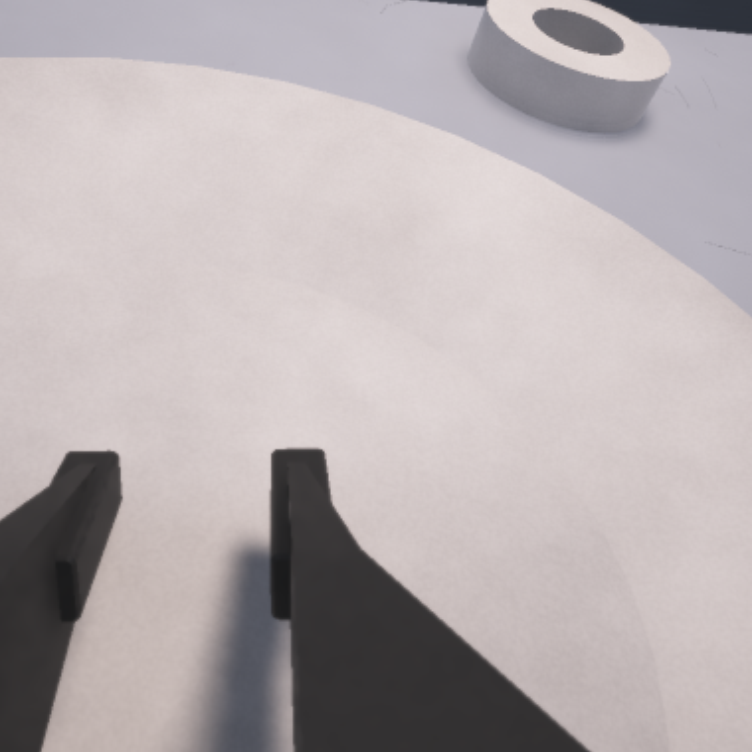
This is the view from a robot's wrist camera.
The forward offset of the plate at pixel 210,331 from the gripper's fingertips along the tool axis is 41 mm.
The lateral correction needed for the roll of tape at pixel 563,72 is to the right.
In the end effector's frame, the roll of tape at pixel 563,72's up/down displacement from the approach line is 62 mm up.
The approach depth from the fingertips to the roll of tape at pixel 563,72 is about 150 mm.
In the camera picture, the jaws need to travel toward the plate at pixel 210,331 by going up.
